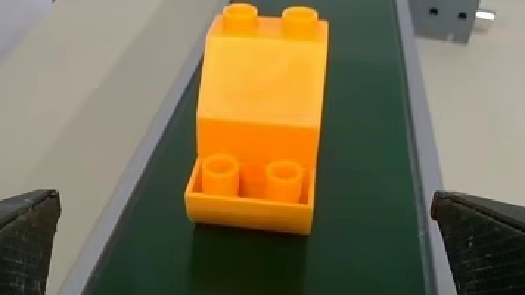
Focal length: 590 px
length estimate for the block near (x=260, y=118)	56 mm
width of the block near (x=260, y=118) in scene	30 mm
